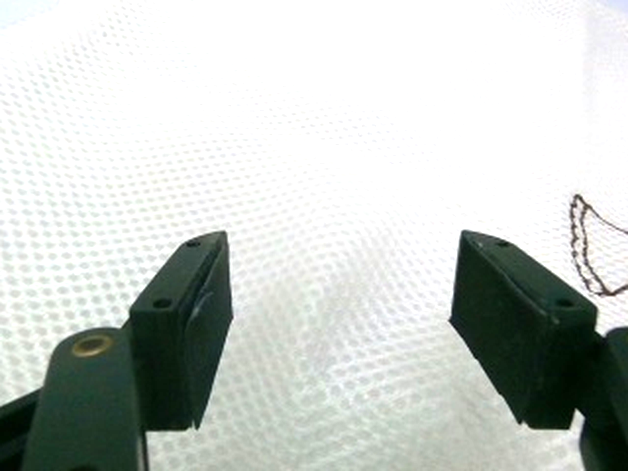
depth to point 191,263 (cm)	8.3
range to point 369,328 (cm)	15.3
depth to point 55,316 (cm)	13.3
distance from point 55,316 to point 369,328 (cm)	10.5
